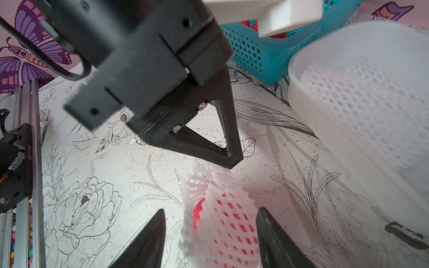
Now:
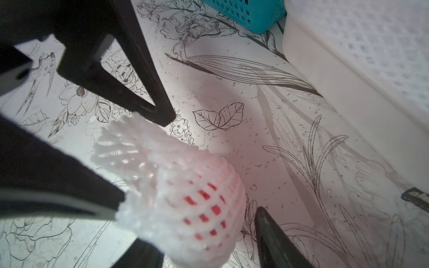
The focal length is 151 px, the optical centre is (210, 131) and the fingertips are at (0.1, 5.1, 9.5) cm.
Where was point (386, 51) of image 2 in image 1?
[360, 115]
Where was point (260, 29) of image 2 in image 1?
[270, 81]
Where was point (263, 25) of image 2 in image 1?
[273, 78]
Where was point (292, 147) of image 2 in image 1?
[294, 179]
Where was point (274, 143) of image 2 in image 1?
[279, 174]
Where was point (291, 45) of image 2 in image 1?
[294, 99]
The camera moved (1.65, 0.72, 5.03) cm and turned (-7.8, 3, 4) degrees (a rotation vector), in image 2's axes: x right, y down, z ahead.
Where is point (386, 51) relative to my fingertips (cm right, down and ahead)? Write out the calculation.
Match in image 1: (360, 115)
Lens distortion: small
Without the rotation = (360, 115) rotated by (7.8, -3, -4) degrees = (347, 85)
Parallax in x = 347 - 386 = -39 px
Pixels from centre = 347 - 210 = 137 px
Depth = (focal length * move right - pixels from centre * move ahead) / parallax = (151 * 1.65 - 137 * 5.03) / (-39) = (249.15 - 689.11) / (-39) = -439.96 / (-39) = 11.3 cm
Right of the camera: about 13.2 cm
Down from the camera: about -5.6 cm
Offset = (right, down, depth) - fingertips = (13.2, -5.6, 11.3) - (0.1, 5.1, 9.5) = (13.1, -10.7, 1.8) cm
Between the fingers? no
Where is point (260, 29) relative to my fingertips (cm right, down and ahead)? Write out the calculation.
Match in image 1: (270, 81)
Lens distortion: small, but non-square pixels can throw off triangulation
Depth: about 21.1 cm
Right of the camera: about 7.0 cm
Down from the camera: about -13.3 cm
Offset = (right, down, depth) - fingertips = (7.0, -13.3, 21.1) - (0.1, 5.1, 9.5) = (6.9, -18.4, 11.6) cm
Between the fingers? no
